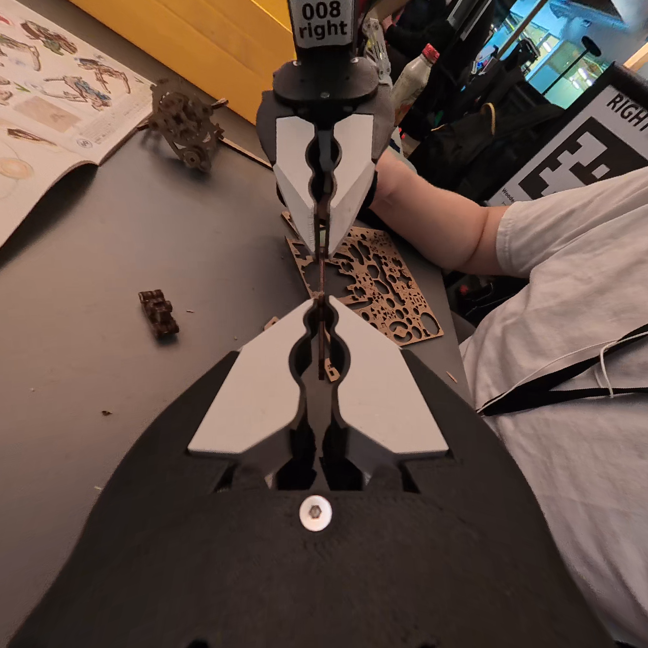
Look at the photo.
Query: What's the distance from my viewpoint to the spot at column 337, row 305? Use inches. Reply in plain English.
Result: From where the picture was taken, the spot at column 337, row 305 is about 4.8in away.
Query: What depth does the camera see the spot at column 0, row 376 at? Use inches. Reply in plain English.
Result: Measured from the camera, the spot at column 0, row 376 is 4.9in away.
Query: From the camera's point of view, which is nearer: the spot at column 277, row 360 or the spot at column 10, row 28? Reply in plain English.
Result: Between the spot at column 277, row 360 and the spot at column 10, row 28, the one that comes first in depth is the spot at column 277, row 360.
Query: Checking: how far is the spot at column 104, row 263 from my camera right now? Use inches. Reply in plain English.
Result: The spot at column 104, row 263 has a depth from the camera of 6.8in.
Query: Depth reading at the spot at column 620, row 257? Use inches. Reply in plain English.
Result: The spot at column 620, row 257 has a depth from the camera of 10.4in.
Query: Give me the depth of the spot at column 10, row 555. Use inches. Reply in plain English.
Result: The camera sees the spot at column 10, row 555 at a depth of 4.1in.
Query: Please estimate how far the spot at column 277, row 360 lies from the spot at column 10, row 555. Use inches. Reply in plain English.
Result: As the crow flies, the spot at column 277, row 360 to the spot at column 10, row 555 is 5.1in.
